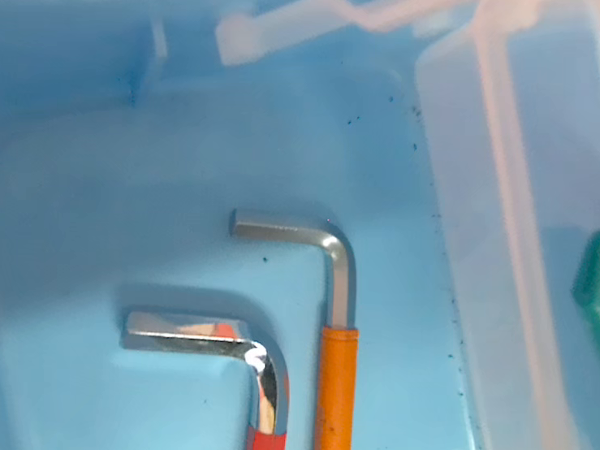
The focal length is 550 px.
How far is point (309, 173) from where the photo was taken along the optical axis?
174mm

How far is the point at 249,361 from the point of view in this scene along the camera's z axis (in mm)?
168

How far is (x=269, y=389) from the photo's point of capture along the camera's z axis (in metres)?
0.17

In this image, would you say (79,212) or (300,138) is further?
(300,138)

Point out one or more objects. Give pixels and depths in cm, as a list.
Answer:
- orange hex key (334, 435): 17.2 cm

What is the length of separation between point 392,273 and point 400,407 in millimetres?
43

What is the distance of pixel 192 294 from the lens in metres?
0.16

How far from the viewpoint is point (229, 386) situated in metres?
0.17

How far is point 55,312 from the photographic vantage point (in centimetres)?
14.9

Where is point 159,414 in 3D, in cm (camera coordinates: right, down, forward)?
(-4.0, 5.0, 15.9)

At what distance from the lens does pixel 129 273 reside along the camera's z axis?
0.15 metres

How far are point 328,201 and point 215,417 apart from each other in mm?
71

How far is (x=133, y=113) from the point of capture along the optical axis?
0.15 meters

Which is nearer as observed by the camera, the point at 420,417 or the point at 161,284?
the point at 161,284

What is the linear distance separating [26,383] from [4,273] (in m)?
0.03

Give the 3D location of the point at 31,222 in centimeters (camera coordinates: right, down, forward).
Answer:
(-7.1, -0.1, 14.6)
